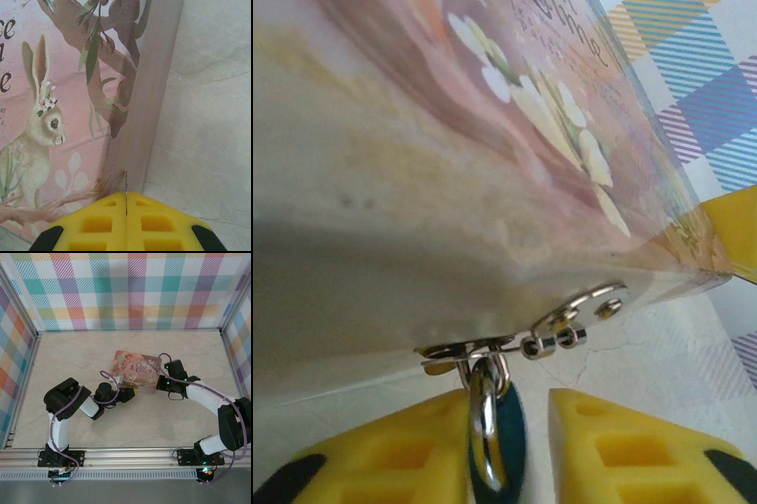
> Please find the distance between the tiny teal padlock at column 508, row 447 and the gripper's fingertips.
0.9cm.
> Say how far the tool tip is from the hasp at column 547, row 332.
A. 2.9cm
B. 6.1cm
A
